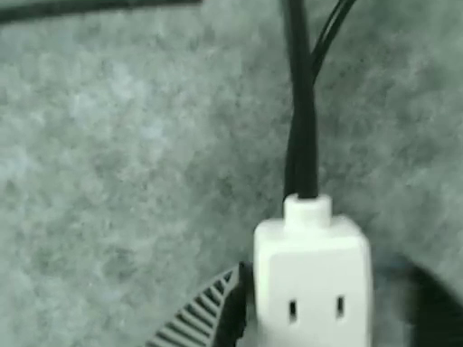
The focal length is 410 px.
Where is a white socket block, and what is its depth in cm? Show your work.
Position in the image: (312, 268)
Edges: (256, 302), (372, 297)
Size in pixels = √((372 − 256)² + (302 − 297)²) = 116 px
Actual size ≈ 2.9 cm
Distance from the camera = focal length × actual size / size in pixels = 410 × 2.9 / 116 = 10.2 cm
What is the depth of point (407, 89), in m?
0.11
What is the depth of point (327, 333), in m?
0.10
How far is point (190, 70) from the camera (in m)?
0.10
